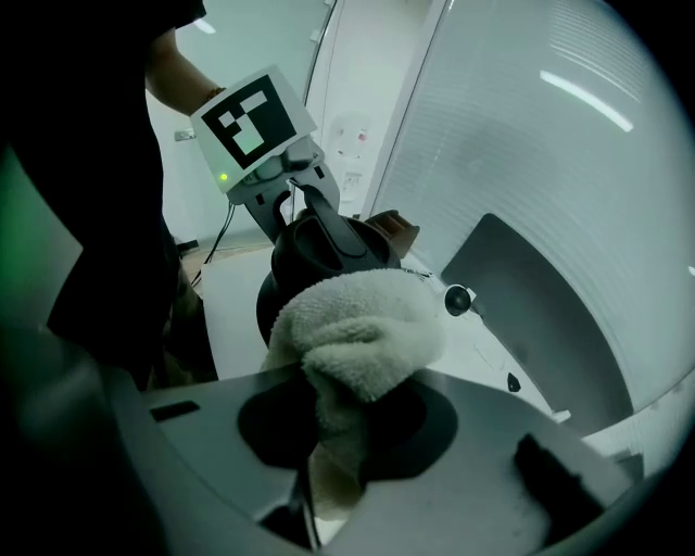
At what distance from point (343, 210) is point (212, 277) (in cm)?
175.4

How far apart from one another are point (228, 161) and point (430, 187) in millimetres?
545

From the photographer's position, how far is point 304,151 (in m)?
0.121

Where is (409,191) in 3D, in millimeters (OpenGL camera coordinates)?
(211, 302, -514)

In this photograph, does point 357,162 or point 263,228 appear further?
point 357,162

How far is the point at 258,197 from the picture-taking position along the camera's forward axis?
14.9cm

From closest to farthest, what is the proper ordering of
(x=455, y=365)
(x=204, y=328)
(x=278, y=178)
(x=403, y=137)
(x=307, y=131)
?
(x=307, y=131) → (x=278, y=178) → (x=204, y=328) → (x=455, y=365) → (x=403, y=137)

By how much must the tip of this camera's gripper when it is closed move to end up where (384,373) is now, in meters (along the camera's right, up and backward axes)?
(0.023, 0.011, 0.041)

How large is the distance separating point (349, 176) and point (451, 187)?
1.478m

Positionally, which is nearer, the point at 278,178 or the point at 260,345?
the point at 278,178

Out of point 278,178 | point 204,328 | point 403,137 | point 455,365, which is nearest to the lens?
point 278,178

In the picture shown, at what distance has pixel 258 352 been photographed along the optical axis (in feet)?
0.757

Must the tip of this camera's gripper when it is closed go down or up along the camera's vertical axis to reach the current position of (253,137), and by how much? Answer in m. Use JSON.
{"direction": "up", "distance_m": 0.159}

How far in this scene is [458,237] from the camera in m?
0.440

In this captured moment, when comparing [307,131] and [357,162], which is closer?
[307,131]

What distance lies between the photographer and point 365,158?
5.106 feet

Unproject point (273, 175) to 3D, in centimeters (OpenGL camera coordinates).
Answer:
(-7.3, 9.9, -13.4)

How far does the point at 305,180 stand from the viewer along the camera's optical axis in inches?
6.26

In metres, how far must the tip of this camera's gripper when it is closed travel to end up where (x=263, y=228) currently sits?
0.152

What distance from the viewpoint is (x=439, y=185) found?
0.432 metres

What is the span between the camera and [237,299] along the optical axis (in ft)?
0.928

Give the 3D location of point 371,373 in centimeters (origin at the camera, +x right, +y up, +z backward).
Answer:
(1.0, -4.2, -6.6)

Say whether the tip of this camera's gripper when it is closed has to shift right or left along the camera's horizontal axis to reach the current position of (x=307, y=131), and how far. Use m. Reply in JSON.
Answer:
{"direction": "left", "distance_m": 0.028}

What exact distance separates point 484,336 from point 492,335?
0.042 meters

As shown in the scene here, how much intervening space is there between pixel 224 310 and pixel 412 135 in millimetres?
717

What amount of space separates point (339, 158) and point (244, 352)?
190.7 cm

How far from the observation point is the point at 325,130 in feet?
4.471
